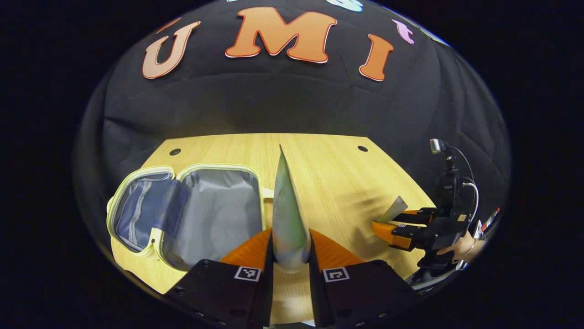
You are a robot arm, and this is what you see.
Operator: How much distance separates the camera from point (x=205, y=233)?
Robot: 25 cm.
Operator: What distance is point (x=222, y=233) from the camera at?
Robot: 27 cm.
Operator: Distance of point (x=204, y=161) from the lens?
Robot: 48 cm.
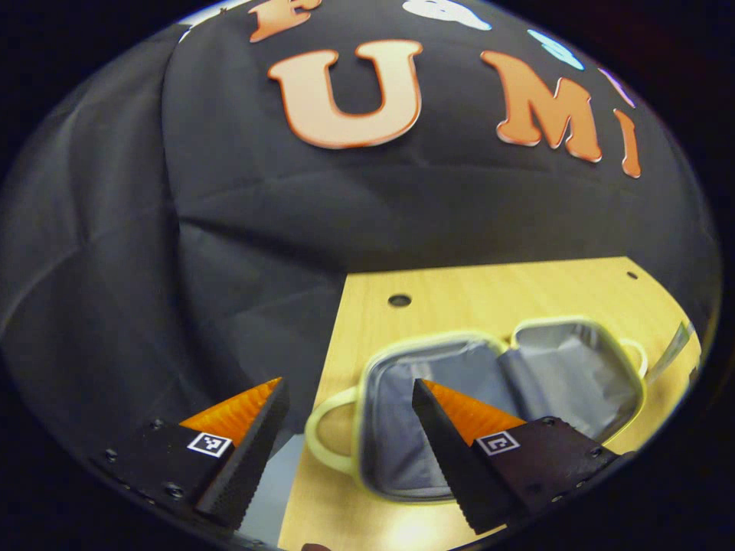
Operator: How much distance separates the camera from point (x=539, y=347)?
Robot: 38 cm.
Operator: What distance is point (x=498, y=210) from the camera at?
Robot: 55 cm.
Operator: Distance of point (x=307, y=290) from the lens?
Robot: 69 cm.
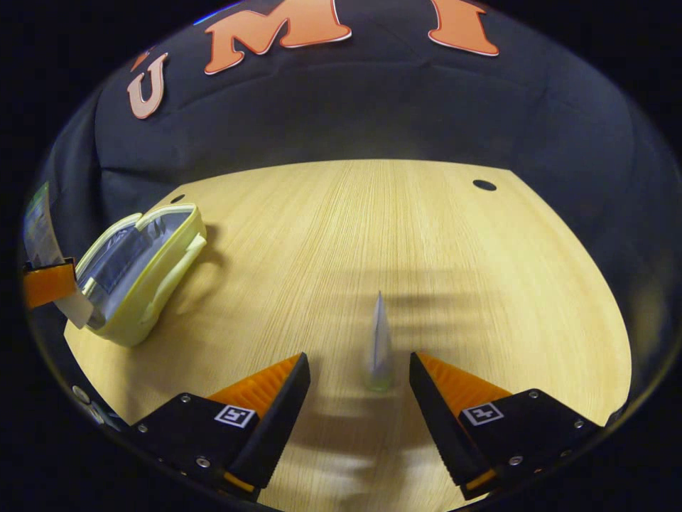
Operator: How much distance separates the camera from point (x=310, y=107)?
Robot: 41 cm.
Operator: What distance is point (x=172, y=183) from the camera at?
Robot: 65 cm.
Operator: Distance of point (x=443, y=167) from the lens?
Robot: 46 cm.
